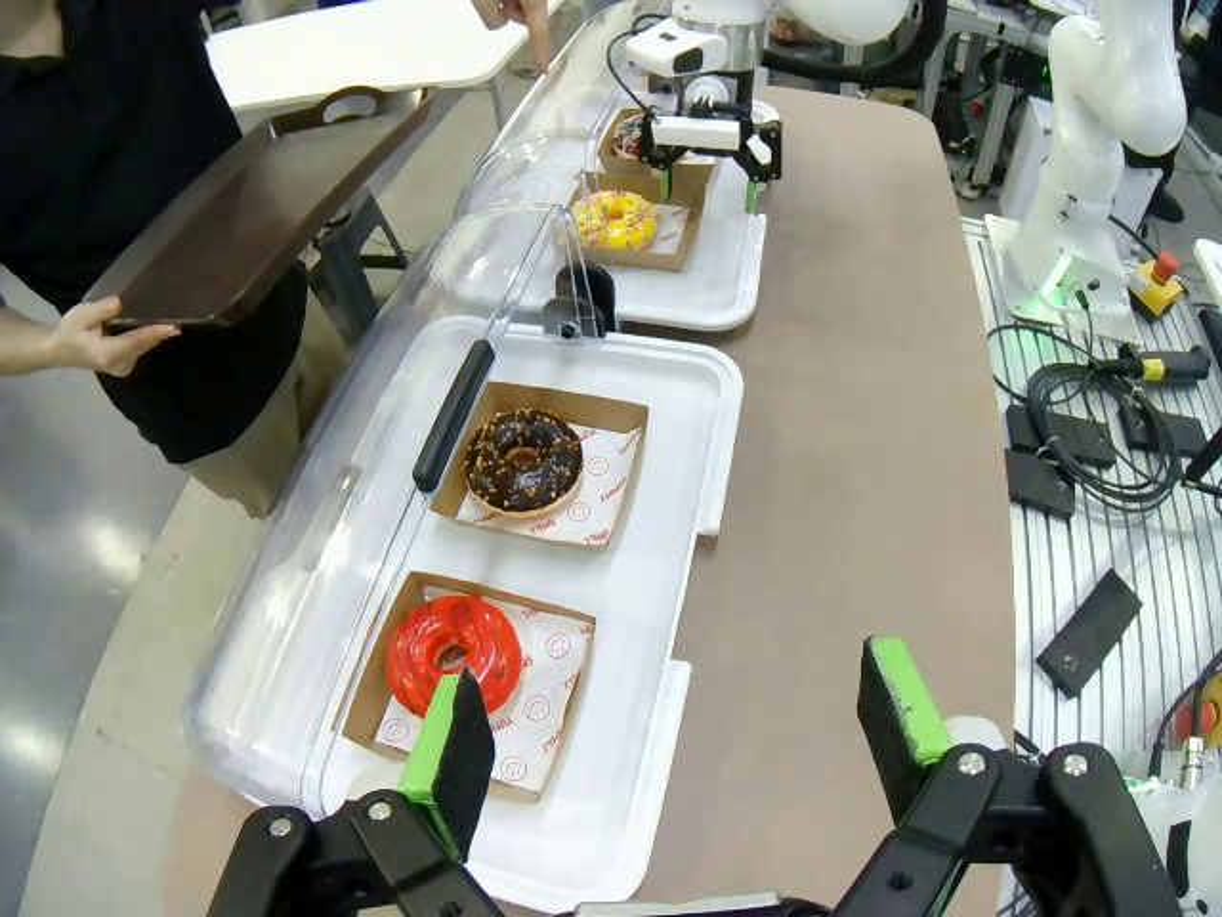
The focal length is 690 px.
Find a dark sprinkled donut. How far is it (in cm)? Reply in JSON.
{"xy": [524, 463], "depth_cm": 53.2}
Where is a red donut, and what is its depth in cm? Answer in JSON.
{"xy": [451, 631], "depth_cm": 45.2}
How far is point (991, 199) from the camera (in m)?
2.206
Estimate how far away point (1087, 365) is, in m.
0.754
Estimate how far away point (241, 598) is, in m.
0.333
